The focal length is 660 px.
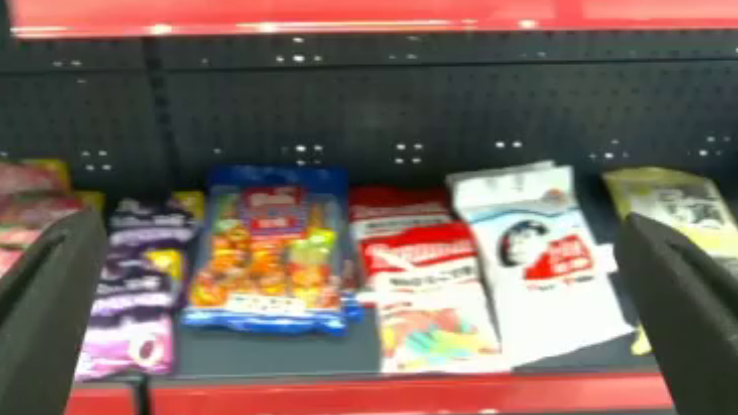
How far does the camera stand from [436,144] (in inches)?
32.35

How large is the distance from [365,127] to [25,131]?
400 mm

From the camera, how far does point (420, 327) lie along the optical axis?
2.166ft

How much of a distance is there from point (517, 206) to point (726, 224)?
255 mm

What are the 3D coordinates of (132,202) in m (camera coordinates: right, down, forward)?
(-0.290, -0.005, 0.785)

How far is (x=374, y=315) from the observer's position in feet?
2.239

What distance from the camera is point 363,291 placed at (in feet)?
2.285

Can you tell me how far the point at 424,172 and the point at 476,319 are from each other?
24.3 centimetres

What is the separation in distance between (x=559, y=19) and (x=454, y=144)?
45.4 cm

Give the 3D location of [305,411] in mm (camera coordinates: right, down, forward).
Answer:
(-64, 205, 640)

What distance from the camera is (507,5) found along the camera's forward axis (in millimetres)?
367

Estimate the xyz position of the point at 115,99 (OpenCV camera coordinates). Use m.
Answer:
(-0.287, -0.121, 0.735)

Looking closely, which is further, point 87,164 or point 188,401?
point 87,164

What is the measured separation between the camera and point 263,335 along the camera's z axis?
0.657 meters

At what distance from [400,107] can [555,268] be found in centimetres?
25.1

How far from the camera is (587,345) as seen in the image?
67.3 centimetres

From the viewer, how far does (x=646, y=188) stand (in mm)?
845

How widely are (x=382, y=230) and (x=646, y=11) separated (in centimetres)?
42.3

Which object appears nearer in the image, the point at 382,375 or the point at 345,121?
the point at 382,375

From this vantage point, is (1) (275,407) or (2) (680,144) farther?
(2) (680,144)

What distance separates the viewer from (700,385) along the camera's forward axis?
0.102m
